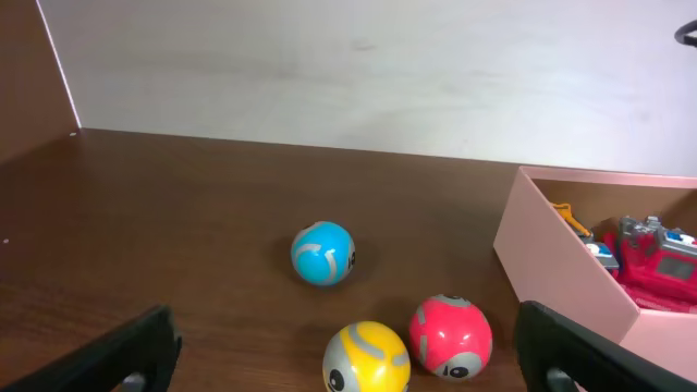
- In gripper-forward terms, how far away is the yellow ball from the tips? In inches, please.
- 3.1 inches.
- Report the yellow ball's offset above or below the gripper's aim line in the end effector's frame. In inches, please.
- Down 4.6 inches.
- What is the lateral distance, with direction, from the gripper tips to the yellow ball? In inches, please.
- Right 0.4 inches.
